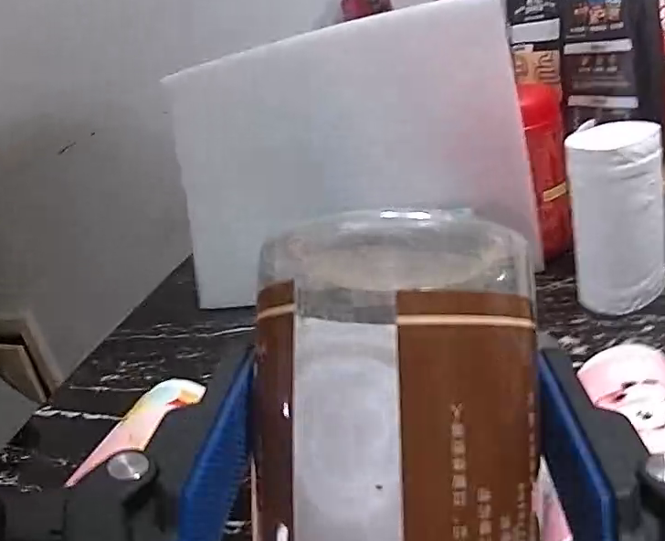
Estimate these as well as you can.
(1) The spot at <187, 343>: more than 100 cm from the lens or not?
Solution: No.
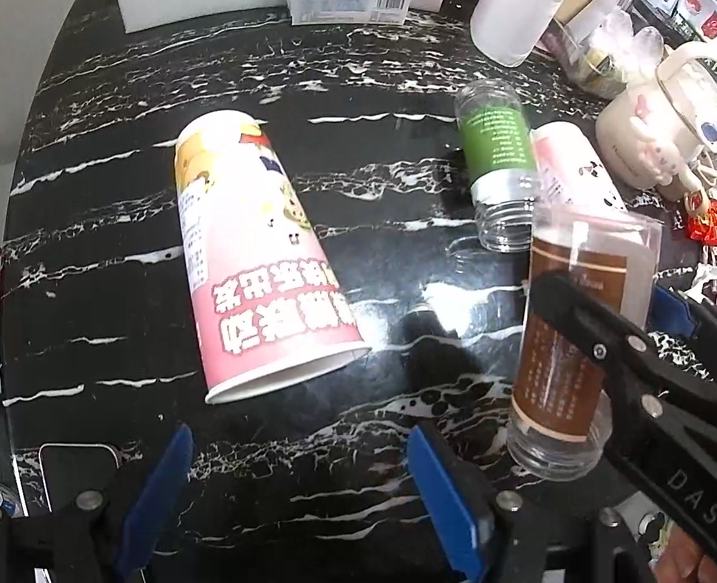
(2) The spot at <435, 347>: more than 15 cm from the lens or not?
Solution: Yes.
